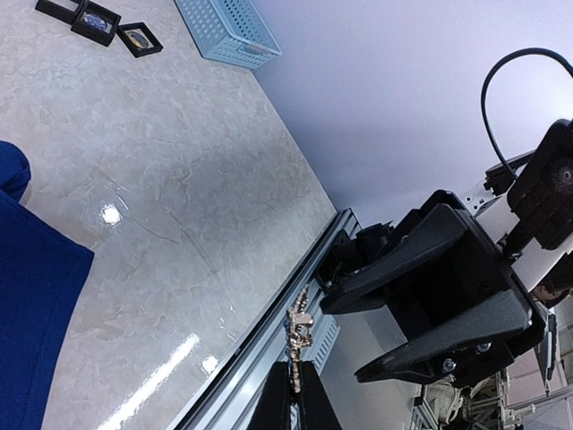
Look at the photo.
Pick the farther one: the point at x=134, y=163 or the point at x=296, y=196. The point at x=296, y=196.
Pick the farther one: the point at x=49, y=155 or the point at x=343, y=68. The point at x=343, y=68.
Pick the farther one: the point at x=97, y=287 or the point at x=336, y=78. The point at x=336, y=78.
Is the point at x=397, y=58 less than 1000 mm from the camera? Yes.
